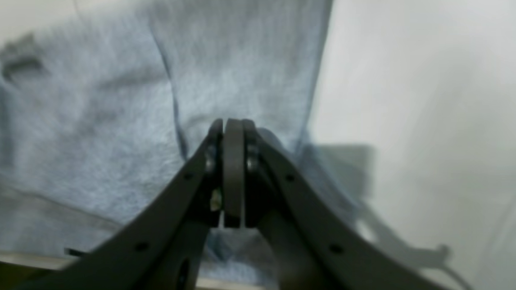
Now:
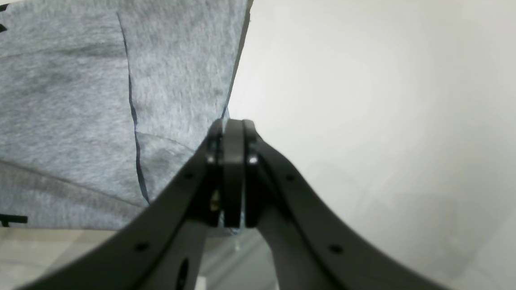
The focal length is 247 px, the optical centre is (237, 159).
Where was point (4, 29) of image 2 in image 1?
moved
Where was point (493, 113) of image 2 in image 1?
out of view
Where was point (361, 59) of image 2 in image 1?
out of view
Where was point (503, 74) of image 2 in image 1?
out of view
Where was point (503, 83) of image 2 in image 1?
out of view
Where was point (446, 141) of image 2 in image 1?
out of view
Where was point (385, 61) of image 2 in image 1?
out of view
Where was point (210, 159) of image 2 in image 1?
on the gripper
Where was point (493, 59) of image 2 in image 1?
out of view
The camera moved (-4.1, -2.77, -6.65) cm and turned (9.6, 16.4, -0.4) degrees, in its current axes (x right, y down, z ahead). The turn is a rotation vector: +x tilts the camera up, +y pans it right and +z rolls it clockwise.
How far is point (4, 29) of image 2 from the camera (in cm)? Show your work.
In image 1: it moved, so can't triangulate
Depth by eye ≈ 18.9 cm
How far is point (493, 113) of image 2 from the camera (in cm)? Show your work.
In image 1: out of view, so can't triangulate
Depth by eye ≈ 22.7 cm
